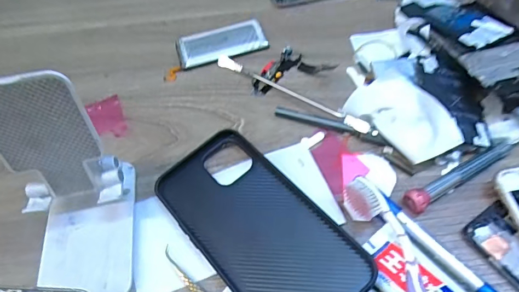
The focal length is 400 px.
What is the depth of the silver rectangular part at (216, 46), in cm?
39.9
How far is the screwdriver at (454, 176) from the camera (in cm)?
29.7
